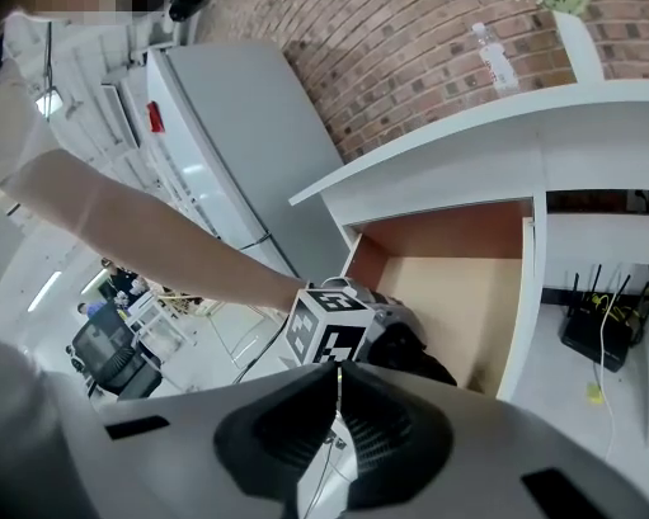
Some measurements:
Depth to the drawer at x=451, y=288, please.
~0.277m
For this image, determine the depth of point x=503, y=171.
~0.128m
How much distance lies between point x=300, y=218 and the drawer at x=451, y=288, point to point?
~0.553m
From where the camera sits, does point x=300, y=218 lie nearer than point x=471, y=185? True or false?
False
